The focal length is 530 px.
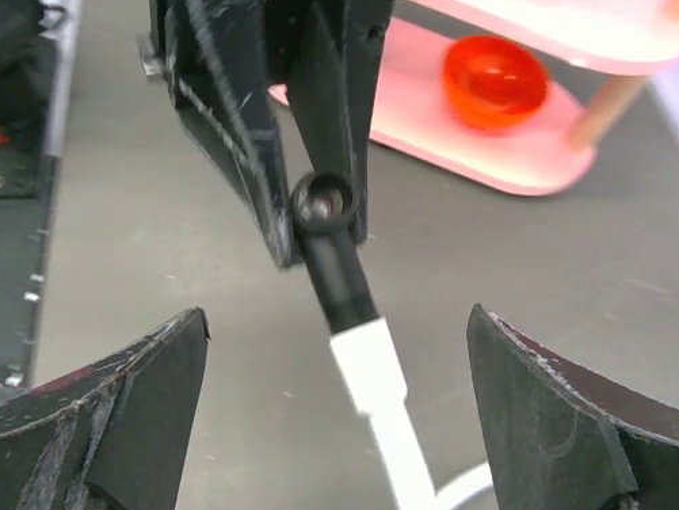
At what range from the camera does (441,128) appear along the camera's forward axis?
21.66 inches

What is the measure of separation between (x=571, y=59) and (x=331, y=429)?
13.41 inches

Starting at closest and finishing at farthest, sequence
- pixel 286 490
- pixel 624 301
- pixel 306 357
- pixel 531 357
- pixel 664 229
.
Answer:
1. pixel 531 357
2. pixel 286 490
3. pixel 306 357
4. pixel 624 301
5. pixel 664 229

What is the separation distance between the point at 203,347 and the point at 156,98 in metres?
0.471

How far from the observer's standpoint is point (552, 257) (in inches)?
20.83

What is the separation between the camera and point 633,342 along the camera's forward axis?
497mm

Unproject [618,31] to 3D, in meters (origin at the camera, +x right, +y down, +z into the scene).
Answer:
(0.217, -0.173, 0.402)

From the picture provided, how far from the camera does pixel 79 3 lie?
59.9 centimetres

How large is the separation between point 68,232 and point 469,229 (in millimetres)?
372

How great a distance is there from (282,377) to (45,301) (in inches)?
7.96

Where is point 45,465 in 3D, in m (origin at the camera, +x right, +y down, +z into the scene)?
(-0.040, 0.028, 0.072)

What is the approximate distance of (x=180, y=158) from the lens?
0.520 metres

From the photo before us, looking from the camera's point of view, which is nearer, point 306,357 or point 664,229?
point 306,357

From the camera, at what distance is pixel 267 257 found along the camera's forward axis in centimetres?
48.3

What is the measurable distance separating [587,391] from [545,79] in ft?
1.665

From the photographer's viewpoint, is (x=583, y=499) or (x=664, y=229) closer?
(x=583, y=499)

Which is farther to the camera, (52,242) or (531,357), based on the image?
(52,242)

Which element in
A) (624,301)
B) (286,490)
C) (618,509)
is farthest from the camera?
(624,301)

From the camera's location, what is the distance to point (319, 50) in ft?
0.619

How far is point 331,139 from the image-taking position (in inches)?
7.83

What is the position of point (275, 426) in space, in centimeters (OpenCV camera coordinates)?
(-4.9, 13.3, 41.4)

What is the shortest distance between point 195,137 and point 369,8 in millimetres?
88

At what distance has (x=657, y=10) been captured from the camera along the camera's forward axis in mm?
423
